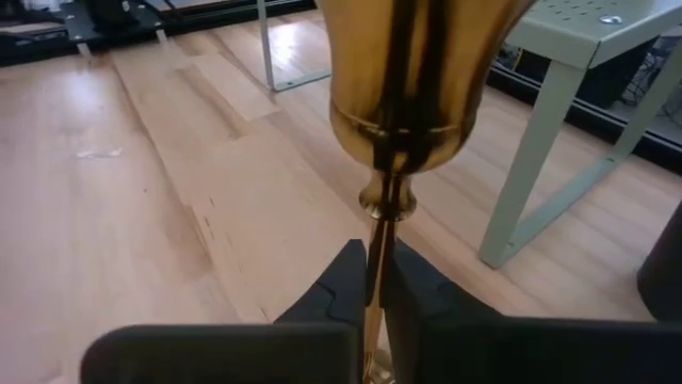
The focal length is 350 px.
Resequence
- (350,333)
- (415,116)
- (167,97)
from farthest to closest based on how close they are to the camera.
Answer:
(167,97) → (415,116) → (350,333)

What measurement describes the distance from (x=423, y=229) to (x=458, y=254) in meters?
0.031

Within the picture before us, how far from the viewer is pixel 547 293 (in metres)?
0.225

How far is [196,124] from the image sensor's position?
1.199 feet

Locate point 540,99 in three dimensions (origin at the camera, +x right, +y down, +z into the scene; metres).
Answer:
(0.098, -0.046, 0.165)

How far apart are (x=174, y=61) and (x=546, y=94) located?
480 millimetres

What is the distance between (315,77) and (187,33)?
27.0 centimetres

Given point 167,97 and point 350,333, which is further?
point 167,97

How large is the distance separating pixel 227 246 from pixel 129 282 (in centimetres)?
6.5

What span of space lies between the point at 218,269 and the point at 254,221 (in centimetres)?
4.7

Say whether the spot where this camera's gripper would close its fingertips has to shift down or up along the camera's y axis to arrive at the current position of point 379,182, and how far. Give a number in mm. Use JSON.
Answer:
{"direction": "up", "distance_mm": 22}

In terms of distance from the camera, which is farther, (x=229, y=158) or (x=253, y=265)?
(x=229, y=158)

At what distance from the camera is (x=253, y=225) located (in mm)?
265

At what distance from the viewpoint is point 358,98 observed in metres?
0.068

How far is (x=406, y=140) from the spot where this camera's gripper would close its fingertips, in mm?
50

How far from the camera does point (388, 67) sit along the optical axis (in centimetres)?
6.1

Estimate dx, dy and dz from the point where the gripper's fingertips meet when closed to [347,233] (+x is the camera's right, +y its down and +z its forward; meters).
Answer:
(-0.003, 0.009, 0.152)

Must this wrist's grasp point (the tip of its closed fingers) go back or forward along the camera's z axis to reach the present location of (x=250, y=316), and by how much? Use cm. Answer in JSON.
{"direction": "forward", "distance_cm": 10.2}

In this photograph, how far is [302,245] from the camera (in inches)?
9.88

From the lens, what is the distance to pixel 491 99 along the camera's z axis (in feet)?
1.365

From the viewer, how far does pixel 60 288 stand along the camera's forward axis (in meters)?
0.223

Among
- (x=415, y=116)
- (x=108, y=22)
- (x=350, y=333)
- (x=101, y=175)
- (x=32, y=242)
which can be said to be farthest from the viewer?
(x=108, y=22)

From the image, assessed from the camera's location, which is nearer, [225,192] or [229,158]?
[225,192]

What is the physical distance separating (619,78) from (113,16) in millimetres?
2436

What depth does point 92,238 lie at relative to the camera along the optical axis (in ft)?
0.830

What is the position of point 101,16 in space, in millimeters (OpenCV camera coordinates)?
(-345, -262, 499)

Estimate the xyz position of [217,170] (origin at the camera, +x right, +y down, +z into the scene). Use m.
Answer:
(-0.109, -0.024, 0.312)
